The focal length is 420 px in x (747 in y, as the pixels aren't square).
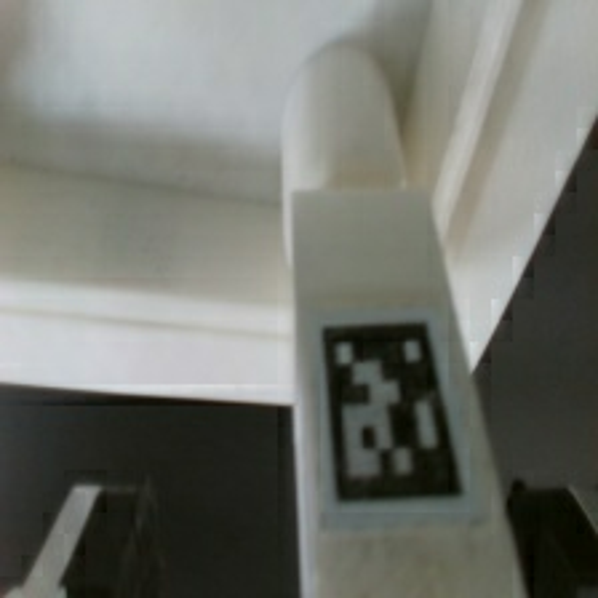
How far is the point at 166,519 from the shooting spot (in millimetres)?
232

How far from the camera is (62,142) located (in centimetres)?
12.2

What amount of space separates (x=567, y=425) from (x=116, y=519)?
0.713 ft

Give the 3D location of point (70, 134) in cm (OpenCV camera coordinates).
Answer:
(-6.7, -2.6, 12.1)

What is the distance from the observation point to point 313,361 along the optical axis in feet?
0.25

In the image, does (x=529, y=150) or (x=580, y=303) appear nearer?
(x=529, y=150)

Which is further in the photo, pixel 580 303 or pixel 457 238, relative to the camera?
pixel 580 303

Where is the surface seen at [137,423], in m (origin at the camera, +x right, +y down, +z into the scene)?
(-0.074, 0.032, 0.189)

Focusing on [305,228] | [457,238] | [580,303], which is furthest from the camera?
[580,303]

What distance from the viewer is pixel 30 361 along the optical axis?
12.6 cm

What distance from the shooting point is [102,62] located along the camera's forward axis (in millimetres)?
112

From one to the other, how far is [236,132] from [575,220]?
0.12 m

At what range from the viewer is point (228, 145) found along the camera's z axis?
0.412ft

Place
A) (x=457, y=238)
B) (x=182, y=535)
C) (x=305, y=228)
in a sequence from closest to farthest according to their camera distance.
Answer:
(x=305, y=228)
(x=457, y=238)
(x=182, y=535)

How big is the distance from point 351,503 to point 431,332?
0.03 meters

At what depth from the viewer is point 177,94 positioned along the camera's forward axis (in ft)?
0.39

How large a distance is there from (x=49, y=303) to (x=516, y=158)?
122mm

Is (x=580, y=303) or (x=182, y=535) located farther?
(x=182, y=535)

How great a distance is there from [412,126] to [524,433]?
0.460 feet

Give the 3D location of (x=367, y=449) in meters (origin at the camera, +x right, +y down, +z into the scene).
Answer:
(0.011, 0.015, 0.070)

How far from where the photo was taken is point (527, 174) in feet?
0.34

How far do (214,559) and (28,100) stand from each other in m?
0.19

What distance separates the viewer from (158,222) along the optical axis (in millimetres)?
126
